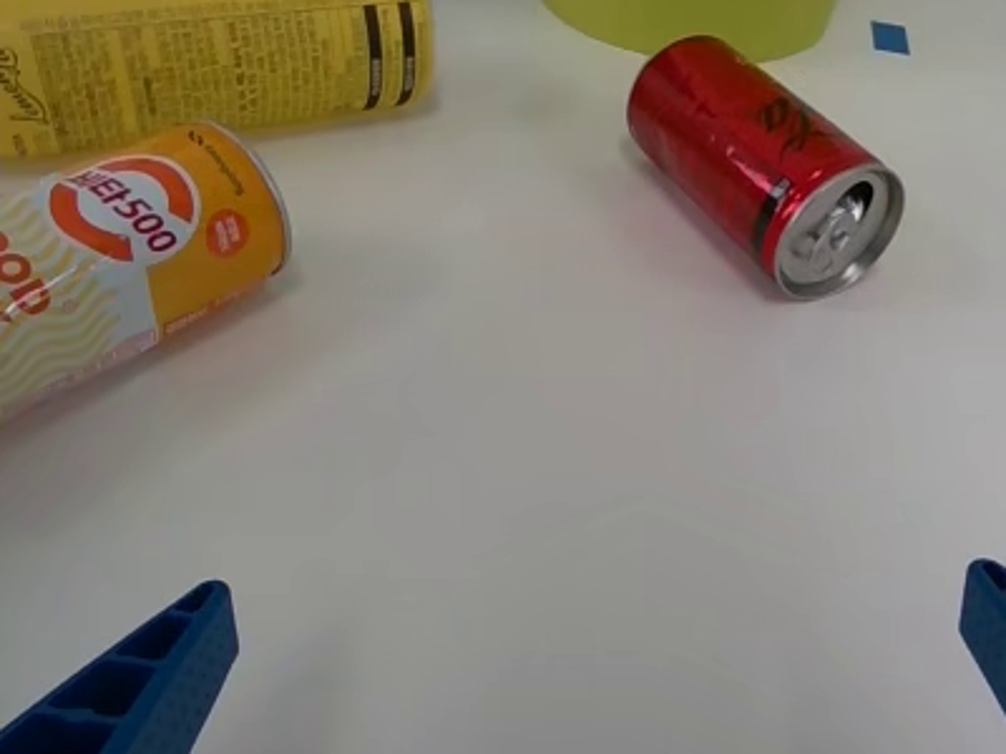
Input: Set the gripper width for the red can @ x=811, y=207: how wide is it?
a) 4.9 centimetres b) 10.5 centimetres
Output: a) 4.9 centimetres
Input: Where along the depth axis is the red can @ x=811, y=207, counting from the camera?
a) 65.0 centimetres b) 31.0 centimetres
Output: b) 31.0 centimetres
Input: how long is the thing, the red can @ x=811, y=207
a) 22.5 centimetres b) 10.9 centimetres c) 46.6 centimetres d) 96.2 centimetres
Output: b) 10.9 centimetres
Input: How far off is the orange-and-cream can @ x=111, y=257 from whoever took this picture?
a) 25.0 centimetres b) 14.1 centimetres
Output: a) 25.0 centimetres
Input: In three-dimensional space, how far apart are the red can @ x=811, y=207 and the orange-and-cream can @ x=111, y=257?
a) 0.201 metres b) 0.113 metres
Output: a) 0.201 metres
